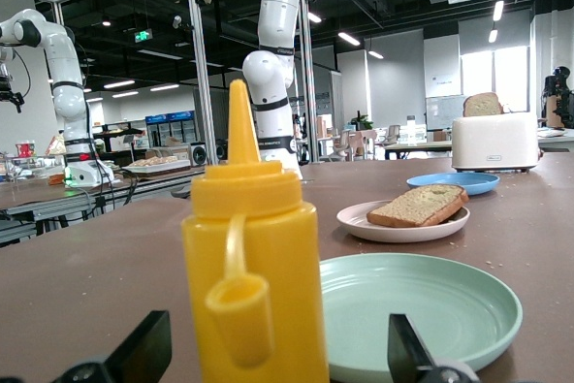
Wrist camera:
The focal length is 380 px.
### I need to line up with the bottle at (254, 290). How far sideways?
5mm to the left

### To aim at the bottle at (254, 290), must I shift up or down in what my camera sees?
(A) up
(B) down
A

